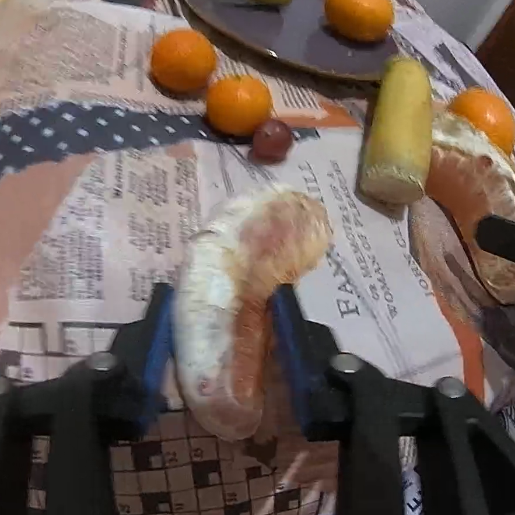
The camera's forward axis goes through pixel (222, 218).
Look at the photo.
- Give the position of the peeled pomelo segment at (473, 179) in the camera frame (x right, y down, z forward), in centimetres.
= (13.9, -1.4, 16.8)
